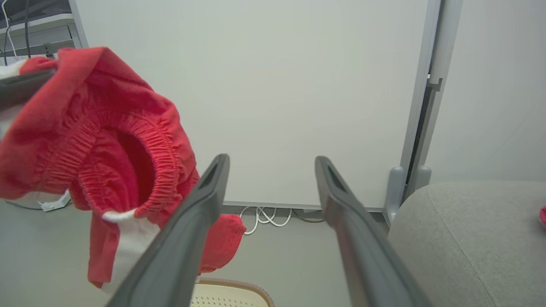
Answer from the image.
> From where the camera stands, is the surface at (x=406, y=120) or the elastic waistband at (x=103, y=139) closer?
The elastic waistband at (x=103, y=139) is the nearer one.
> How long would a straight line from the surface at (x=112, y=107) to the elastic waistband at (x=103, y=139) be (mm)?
~21 millimeters
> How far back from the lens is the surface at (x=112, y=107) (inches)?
I'd say 5.3 inches.
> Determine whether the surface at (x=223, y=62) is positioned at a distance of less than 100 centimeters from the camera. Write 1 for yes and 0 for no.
1
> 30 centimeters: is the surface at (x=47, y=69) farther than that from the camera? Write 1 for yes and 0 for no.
0
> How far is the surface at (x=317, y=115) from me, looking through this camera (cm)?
I'd estimate 62.5 centimeters.
